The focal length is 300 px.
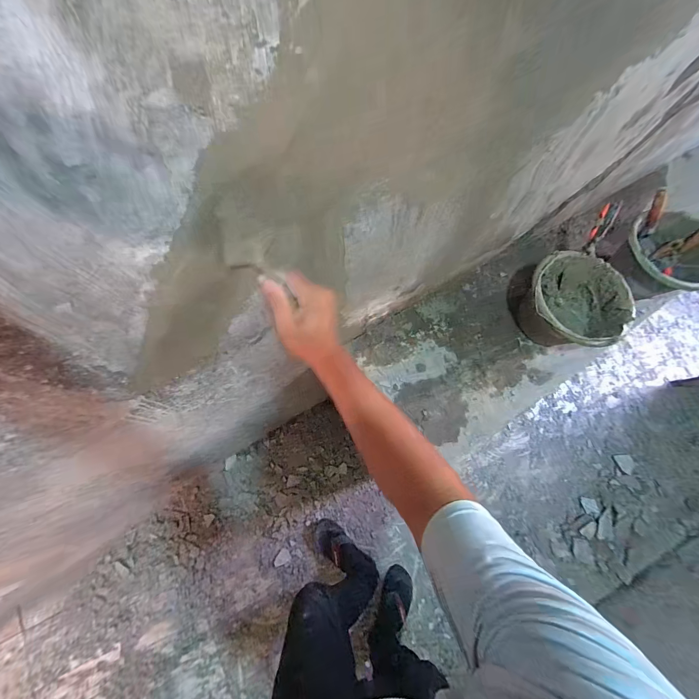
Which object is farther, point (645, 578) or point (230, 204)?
point (645, 578)

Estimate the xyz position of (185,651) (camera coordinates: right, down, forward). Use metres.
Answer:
(-0.593, 1.089, 1.094)

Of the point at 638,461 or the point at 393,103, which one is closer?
the point at 393,103

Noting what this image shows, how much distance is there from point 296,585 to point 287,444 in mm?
515

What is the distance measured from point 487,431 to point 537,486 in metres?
0.737

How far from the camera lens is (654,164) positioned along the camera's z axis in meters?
1.023

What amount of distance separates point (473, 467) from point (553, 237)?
3.067 feet

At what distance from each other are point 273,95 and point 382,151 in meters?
0.158

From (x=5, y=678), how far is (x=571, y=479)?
221.7 centimetres

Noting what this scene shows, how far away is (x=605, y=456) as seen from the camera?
133.0 centimetres

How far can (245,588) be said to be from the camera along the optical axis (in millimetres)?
1165

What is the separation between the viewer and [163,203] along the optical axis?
10.79 inches

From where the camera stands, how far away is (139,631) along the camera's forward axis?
3.616ft

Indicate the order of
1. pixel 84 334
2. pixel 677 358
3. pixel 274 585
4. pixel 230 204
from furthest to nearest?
1. pixel 677 358
2. pixel 274 585
3. pixel 84 334
4. pixel 230 204

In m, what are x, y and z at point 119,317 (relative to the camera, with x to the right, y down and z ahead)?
(-0.269, -0.037, 0.354)

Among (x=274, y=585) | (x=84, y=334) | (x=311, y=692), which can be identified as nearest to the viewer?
(x=84, y=334)

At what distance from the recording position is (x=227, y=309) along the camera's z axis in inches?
18.18

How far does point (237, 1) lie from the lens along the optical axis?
0.193 m

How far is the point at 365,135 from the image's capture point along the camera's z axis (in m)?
0.333

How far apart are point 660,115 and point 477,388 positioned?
77.1 cm

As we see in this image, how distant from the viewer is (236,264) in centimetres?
37.8

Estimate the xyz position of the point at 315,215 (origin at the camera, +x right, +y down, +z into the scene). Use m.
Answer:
(-0.043, -0.173, 0.391)

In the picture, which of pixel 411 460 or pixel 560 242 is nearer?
pixel 411 460
